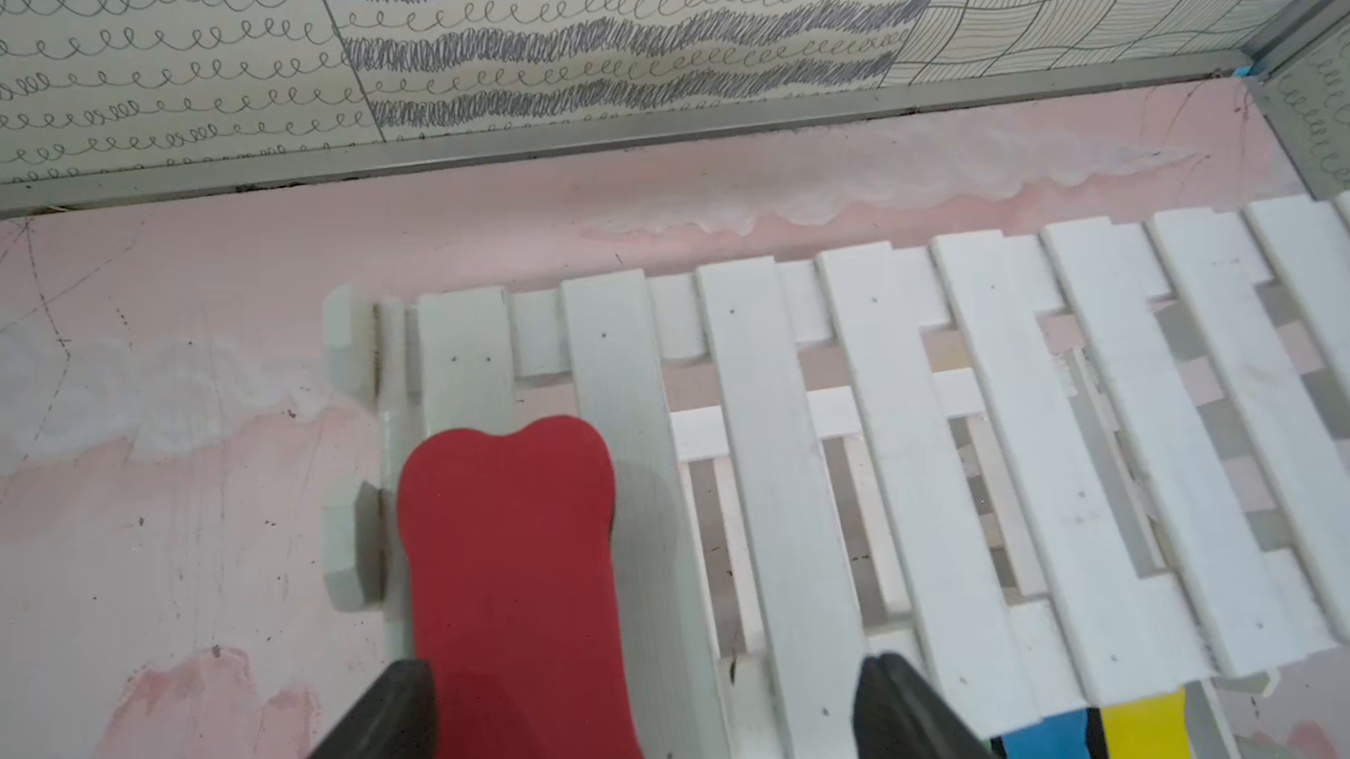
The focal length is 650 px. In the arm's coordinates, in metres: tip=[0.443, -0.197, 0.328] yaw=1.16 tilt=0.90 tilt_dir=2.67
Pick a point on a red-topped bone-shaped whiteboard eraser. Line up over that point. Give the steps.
Red-topped bone-shaped whiteboard eraser: at (514, 614)
Going straight down, the gripper lands at: (645, 692)
Offset right in the picture: about -0.020 m
Offset up in the picture: about 0.011 m
Picture right, in the arm's axes = (cos(yaw), sin(yaw)) = (cos(1.16), sin(1.16)) = (0.399, 0.917)
Picture up, in the arm's axes = (-sin(yaw), cos(yaw)) = (-0.917, 0.399)
Move = offset right * picture right + offset up * picture up = -0.020 * (0.399, 0.917) + 0.011 * (-0.917, 0.399) = (-0.018, -0.014) m
Target = tip + move = (0.443, -0.197) + (-0.018, -0.014) = (0.425, -0.211) m
Distance to move = sqrt((-0.018)^2 + (-0.014)^2) = 0.023 m
Lined up before moving (within 0.02 m)? 0.023 >= 0.02, so no
